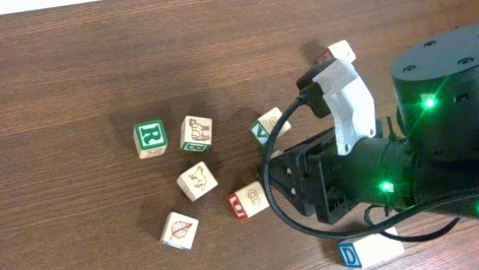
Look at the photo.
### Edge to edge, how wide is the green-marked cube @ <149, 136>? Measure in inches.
1.3 inches

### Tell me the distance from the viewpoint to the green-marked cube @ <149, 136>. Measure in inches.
13.7 inches

